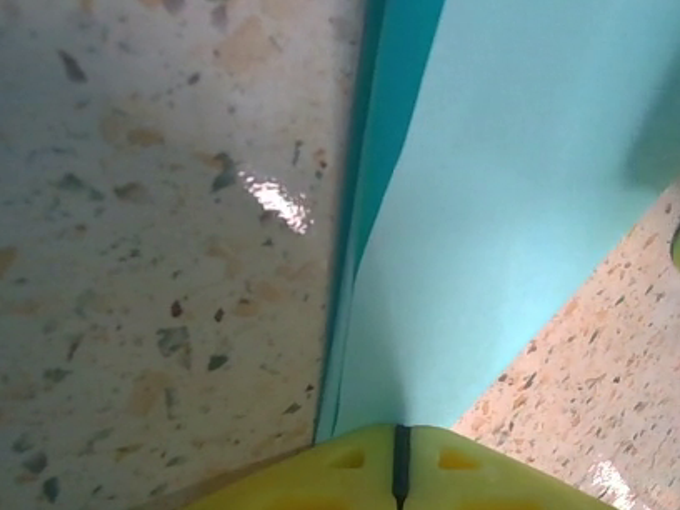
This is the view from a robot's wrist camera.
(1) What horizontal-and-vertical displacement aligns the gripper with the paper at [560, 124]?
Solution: About 0.8 inches to the right and 1.8 inches up.
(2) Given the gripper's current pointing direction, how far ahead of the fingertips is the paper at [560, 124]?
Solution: That'd be 0.5 inches.
